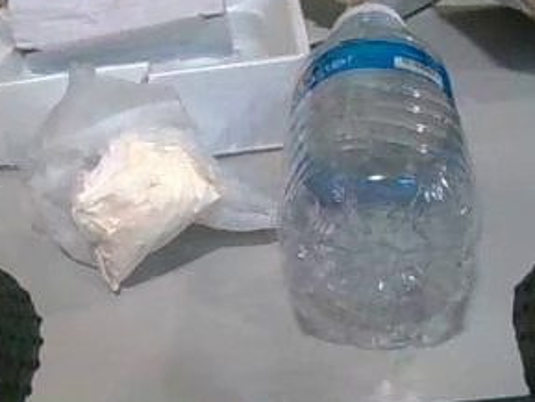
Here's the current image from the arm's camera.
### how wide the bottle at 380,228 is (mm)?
48 mm

